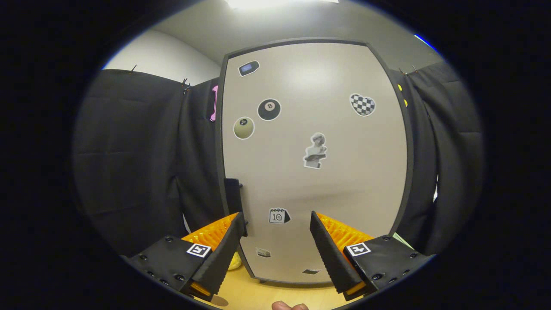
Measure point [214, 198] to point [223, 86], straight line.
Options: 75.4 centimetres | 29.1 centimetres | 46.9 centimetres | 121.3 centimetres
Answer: 75.4 centimetres
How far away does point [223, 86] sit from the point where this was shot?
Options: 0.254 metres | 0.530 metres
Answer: 0.254 metres
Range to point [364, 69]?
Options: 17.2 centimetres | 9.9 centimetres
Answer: 17.2 centimetres
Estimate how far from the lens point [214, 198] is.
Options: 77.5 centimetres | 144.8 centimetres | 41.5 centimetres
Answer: 77.5 centimetres
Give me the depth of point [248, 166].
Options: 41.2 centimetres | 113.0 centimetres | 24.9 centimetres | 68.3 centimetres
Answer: 24.9 centimetres
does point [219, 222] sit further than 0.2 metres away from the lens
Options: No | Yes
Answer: No
